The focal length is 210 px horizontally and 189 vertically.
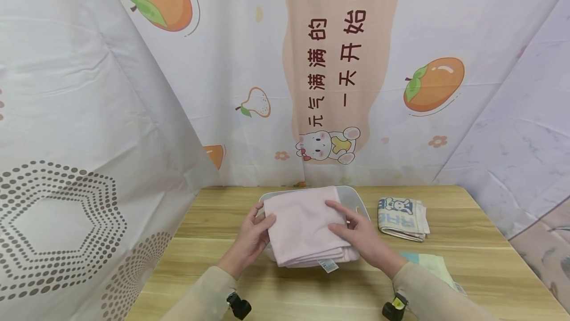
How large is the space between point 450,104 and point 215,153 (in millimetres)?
678

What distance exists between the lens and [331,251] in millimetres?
426

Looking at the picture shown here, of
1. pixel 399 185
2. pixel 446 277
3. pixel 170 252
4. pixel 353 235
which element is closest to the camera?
pixel 353 235

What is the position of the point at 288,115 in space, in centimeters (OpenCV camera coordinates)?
(0.2, -14.8, 60.7)

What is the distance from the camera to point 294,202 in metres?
0.481

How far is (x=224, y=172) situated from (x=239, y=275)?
46.7 cm

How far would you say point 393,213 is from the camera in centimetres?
64.5

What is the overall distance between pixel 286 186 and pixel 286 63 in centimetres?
50.8

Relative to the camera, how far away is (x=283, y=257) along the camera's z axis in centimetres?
43.8

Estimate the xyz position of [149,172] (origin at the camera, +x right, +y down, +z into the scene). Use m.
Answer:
(-0.394, 0.038, 0.589)

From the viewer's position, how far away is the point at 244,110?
0.617 meters

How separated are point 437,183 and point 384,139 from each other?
31.0cm

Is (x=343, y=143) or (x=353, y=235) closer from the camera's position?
(x=353, y=235)

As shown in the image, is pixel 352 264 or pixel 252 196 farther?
pixel 252 196

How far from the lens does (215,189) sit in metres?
0.855

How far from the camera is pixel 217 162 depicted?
26.94 inches

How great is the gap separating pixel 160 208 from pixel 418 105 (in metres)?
0.810

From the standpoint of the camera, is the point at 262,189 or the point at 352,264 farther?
the point at 262,189

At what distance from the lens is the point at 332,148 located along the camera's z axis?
0.669 metres

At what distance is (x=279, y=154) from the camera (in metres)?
0.690

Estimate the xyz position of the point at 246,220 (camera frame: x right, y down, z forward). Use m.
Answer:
(-0.094, 0.152, 0.475)

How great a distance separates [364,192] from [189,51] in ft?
2.304

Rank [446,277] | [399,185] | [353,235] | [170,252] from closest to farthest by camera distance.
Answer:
[353,235] < [446,277] < [170,252] < [399,185]
